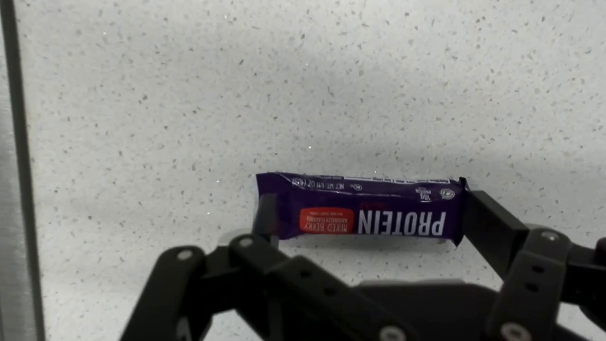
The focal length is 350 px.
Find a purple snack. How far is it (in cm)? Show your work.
Pixel: (329, 205)
Endpoints: (359, 233), (361, 177)
Size in pixels = √((361 - 359)² + (233 - 177)²) = 56 px
True size ≈ 3.7 cm
Depth = focal length × true size / size in pixels = 350 × 3.7 / 56 = 23.1 cm
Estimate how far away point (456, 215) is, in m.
0.224
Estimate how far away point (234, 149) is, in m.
0.227
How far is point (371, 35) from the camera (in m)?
0.206
